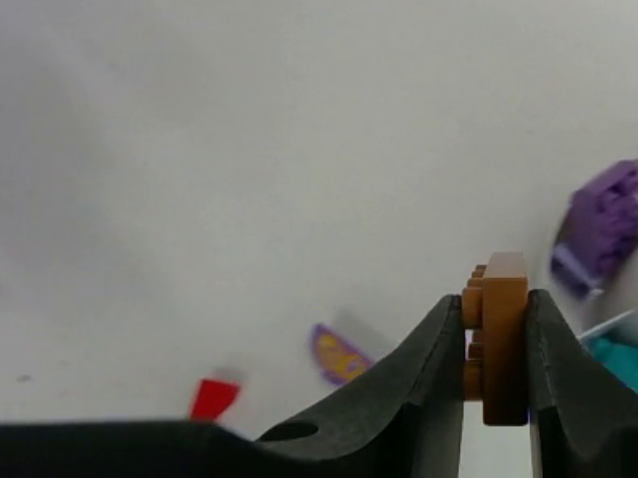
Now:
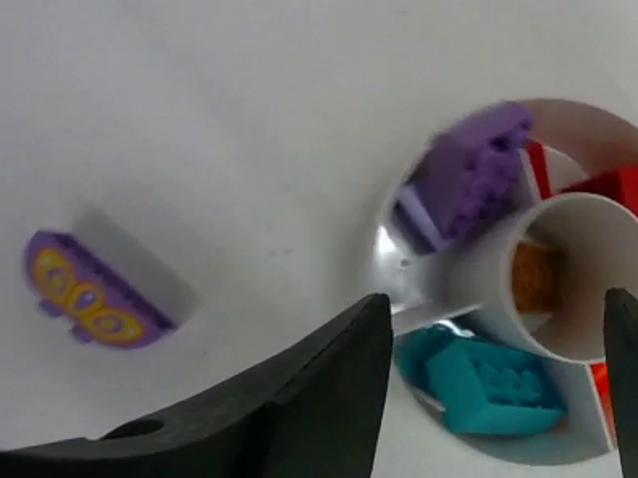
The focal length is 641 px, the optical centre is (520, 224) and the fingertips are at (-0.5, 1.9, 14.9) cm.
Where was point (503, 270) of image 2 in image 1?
out of view
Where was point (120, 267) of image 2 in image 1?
[362, 346]
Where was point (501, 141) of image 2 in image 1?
[619, 188]
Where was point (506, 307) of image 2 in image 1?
out of view
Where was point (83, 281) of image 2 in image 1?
[350, 354]
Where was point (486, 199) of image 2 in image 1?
[619, 237]
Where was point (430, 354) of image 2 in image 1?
[603, 362]
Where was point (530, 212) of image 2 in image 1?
out of view
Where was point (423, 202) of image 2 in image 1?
[574, 254]
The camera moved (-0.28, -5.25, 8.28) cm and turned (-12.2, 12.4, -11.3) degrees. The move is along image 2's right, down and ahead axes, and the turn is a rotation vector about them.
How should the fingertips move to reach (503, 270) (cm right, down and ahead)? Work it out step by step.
In image 1: out of view, so can't triangulate
Depth by eye ~ 22.0 cm
Right of the camera = (x - centre x) * depth / focal length = (503 - 520) * 22.0 / 641 = -0.6 cm
Down from the camera = (y - centre y) * depth / focal length = (270 - 224) * 22.0 / 641 = 1.6 cm
From the fingertips = (right, down, depth) - fingertips = (-0.6, 1.6, 22.0) - (-0.5, 1.9, 14.9) = (-0.1, -0.3, 7.1) cm
Between the fingers? no
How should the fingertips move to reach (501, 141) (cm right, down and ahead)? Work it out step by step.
In image 1: (619, 188)
Lens distortion: small
Without the rotation = (619, 188) rotated by (12.2, -12.4, 11.3) degrees = (500, 56)
Disparity in y = 56 - 141 = -85 px
Pixels from centre = 56 - 224 = -168 px
Depth = (focal length * move down - pixels from centre * move ahead) / disparity = (641 * (-5.25) - (-168) * 8.28) / (-85) = (-3365.25 - (-1391.04)) / (-85) = -1974.21 / (-85) = 23.2 cm
Right of the camera = (x - centre x) * depth / focal length = (501 - 520) * 23.2 / 641 = -0.7 cm
Down from the camera = (y - centre y) * depth / focal length = (141 - 224) * 23.2 / 641 = -3.0 cm
From the fingertips = (right, down, depth) - fingertips = (-0.7, -3.0, 23.2) - (-0.5, 1.9, 14.9) = (-0.2, -4.9, 8.3) cm
Between the fingers? no
